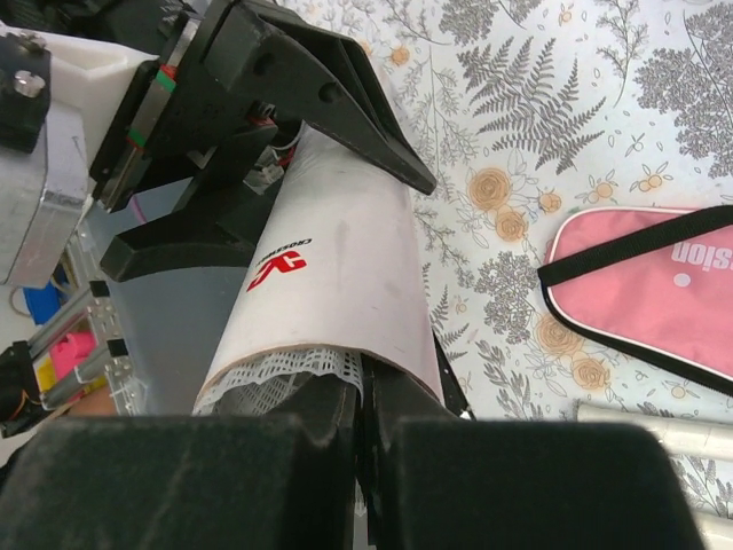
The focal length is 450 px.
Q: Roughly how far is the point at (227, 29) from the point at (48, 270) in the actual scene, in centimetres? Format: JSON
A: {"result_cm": 8.4}
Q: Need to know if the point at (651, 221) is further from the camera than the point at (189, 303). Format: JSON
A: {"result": false}
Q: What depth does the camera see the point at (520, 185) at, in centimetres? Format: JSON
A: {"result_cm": 41.2}
